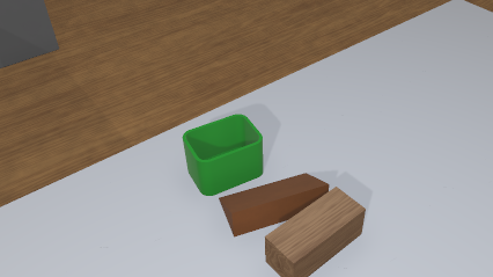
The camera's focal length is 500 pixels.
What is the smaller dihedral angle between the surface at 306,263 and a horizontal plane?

89 degrees

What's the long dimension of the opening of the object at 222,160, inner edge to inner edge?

9 cm

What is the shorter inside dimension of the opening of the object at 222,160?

6 cm

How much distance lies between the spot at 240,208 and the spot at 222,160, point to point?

7 cm

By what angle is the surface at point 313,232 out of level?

0 degrees

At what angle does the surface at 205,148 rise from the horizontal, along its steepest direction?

90 degrees

